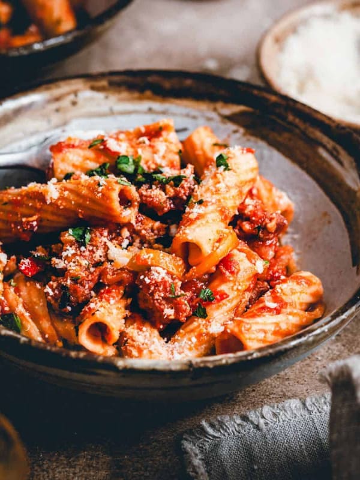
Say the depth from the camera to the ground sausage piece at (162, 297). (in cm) 36.6cm
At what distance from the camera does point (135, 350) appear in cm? 35.8cm
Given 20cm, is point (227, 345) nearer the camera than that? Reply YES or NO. NO
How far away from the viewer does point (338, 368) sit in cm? 34.5cm
